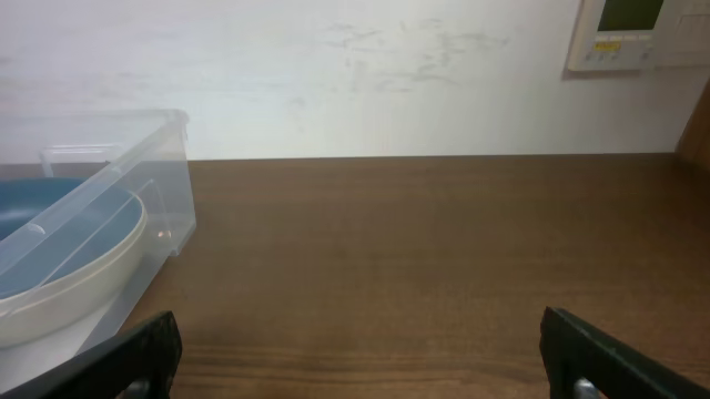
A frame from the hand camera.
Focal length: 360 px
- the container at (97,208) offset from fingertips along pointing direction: 155 millimetres.
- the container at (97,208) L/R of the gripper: Left.
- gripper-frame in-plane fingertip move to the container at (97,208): Left by 182 millimetres and down by 41 millimetres.
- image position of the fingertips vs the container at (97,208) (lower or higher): Lower.
